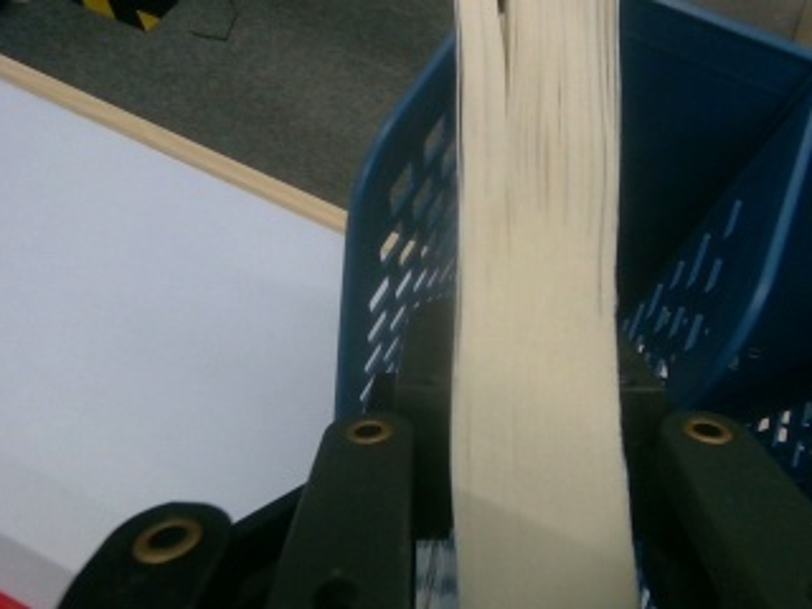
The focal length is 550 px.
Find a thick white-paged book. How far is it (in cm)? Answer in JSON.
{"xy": [539, 465], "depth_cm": 7.1}
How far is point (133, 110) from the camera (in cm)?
119.8
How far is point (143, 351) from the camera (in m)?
0.370
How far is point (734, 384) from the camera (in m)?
0.282
